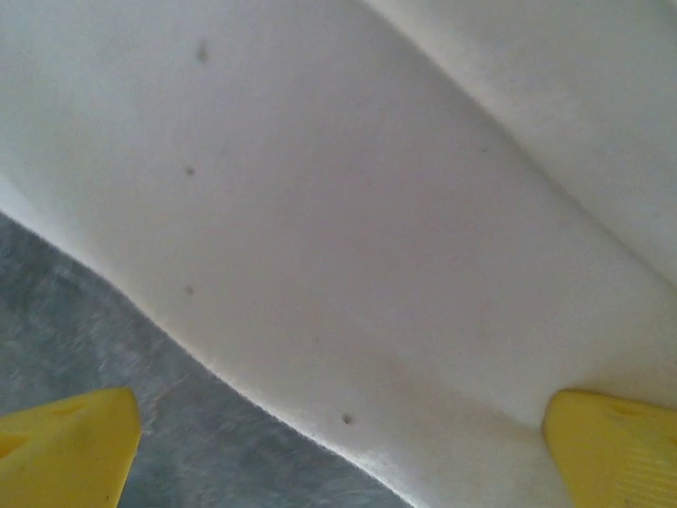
Find the depth of the spot at pixel (588,313).
Looks like 7.7 cm.
Give me the depth of the spot at pixel (263,240).
Estimated at 8.5 cm.
How far does the spot at pixel (133,269) lie from the point of view of this shot?
9.8 cm from the camera.
How far apart are the spot at pixel (588,313) and the spot at pixel (590,402) in real space, point to point?
I'd say 1.8 cm.
In the actual world, the spot at pixel (462,197) is how far from the spot at pixel (234,193)?
About 4.3 cm, straight-line.
The spot at pixel (391,339) to the spot at pixel (263,240), how far?
I'd say 3.5 cm.
